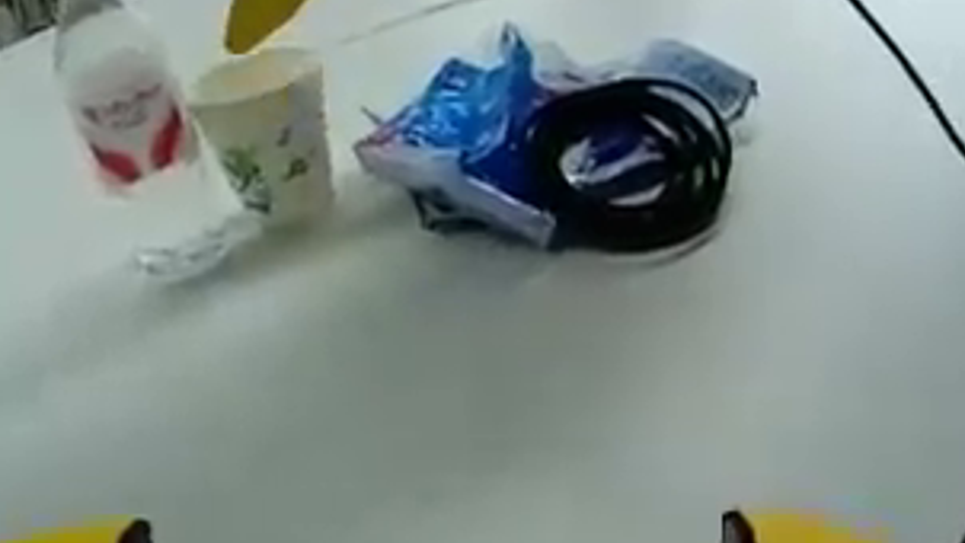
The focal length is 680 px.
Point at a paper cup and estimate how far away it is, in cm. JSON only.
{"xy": [257, 103], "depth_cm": 30.8}
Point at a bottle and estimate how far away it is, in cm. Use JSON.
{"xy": [119, 91], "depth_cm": 27.2}
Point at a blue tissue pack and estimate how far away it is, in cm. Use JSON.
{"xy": [455, 177], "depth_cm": 30.0}
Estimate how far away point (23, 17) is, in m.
2.544
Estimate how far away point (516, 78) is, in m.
0.355
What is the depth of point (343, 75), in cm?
52.3
